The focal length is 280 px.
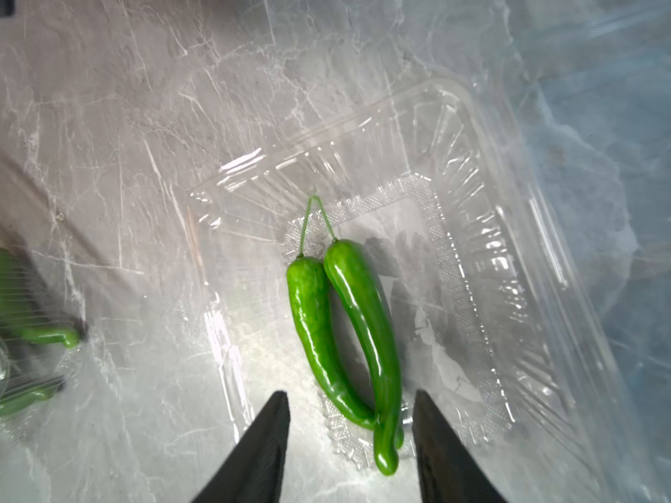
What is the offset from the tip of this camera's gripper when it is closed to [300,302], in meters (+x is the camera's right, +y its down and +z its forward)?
(-0.024, -0.023, 0.059)

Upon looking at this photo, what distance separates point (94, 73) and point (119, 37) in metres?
0.034

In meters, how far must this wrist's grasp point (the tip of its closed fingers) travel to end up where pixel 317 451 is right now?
0.094

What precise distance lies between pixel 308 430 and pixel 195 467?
0.266 ft

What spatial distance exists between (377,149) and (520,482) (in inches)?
7.13

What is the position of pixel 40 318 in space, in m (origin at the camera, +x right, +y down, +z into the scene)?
(-0.220, 0.047, 0.224)

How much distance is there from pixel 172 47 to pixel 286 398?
0.798 ft

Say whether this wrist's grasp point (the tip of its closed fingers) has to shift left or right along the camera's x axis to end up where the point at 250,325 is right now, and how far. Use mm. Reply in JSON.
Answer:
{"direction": "left", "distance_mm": 59}

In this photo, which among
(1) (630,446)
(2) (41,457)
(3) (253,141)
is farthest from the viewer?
(2) (41,457)

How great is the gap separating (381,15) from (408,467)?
0.248 meters

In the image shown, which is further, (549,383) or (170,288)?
(170,288)

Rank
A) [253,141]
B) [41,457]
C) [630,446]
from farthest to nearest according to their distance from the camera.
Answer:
1. [41,457]
2. [253,141]
3. [630,446]

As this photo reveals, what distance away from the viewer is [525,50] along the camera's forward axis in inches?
5.87

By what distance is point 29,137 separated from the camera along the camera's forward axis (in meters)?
0.245

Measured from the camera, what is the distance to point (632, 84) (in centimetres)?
13.5

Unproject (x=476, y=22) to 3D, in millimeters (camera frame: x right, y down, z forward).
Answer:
(82, -124, 157)

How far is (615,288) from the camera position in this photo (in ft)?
0.436

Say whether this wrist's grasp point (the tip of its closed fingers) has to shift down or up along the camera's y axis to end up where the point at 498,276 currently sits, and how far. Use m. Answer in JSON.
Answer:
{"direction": "up", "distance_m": 0.036}

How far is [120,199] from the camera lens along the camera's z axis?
21.6 centimetres

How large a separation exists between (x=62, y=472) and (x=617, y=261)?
373 millimetres

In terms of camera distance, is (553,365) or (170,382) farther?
(170,382)

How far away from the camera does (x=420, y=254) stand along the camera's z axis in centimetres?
15.8

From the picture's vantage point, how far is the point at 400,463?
0.155 meters

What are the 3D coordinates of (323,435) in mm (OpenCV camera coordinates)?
(-6, 100, 167)

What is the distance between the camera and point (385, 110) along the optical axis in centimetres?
16.8

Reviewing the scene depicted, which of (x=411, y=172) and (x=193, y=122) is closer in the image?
(x=411, y=172)

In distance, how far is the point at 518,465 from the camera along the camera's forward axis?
14.0cm
